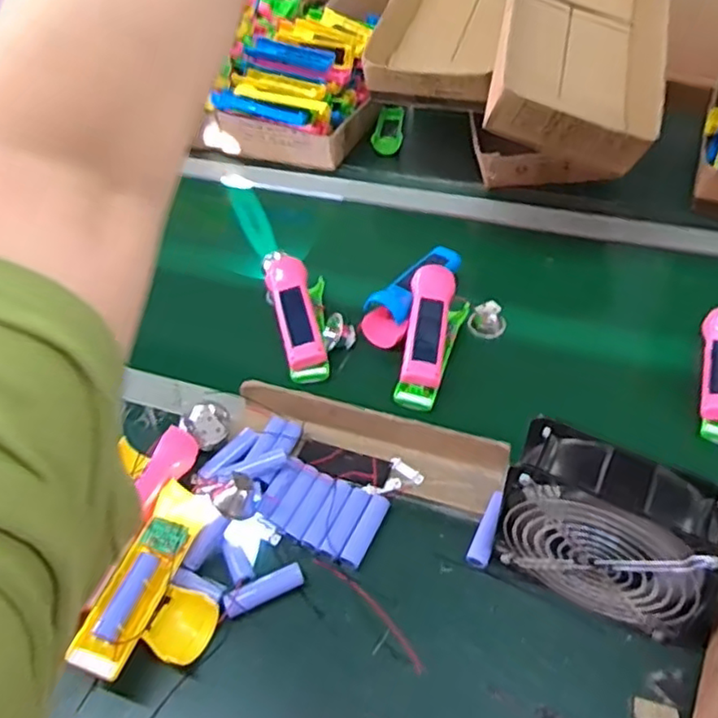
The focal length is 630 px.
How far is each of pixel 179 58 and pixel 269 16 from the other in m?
1.232

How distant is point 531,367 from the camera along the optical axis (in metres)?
1.137

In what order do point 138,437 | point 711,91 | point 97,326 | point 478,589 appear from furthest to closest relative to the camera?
point 711,91 > point 138,437 > point 478,589 > point 97,326

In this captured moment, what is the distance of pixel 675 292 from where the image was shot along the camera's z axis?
100.8 cm

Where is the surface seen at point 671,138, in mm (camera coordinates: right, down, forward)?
(539, -380, 1048)

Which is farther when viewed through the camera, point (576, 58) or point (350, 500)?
point (576, 58)

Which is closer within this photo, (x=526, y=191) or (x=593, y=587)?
(x=593, y=587)

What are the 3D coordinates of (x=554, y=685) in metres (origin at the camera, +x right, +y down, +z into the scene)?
(0.146, 0.242, 0.492)

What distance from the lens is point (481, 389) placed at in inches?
45.93

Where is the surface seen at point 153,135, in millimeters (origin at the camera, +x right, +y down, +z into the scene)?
(-70, -77, 212)

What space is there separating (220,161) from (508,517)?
2.741 feet

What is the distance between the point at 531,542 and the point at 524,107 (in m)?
0.545

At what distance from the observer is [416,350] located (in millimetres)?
682

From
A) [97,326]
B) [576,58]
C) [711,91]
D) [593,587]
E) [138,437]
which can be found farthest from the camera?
[711,91]

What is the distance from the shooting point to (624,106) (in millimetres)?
909

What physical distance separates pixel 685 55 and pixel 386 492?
1028 mm

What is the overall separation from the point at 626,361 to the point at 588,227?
27.9 cm

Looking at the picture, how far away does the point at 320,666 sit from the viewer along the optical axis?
513mm

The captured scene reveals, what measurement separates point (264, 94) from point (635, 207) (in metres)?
0.616

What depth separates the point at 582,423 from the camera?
1.130 meters

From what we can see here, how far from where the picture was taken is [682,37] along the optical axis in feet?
3.828

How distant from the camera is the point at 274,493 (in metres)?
0.600

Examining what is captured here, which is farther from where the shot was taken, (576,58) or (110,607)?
(576,58)
